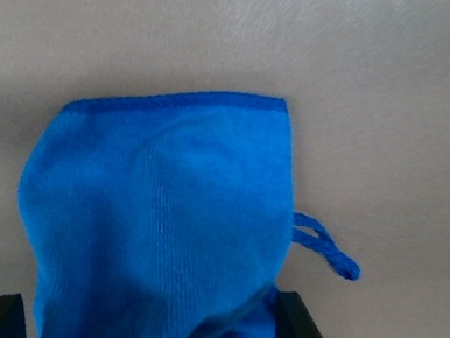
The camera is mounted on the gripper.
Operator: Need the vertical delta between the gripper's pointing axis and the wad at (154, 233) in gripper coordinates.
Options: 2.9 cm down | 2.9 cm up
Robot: 2.9 cm up
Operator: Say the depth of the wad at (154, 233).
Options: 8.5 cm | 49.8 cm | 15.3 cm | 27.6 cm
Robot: 15.3 cm
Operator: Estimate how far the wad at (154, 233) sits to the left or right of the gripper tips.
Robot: 0.2 cm to the right
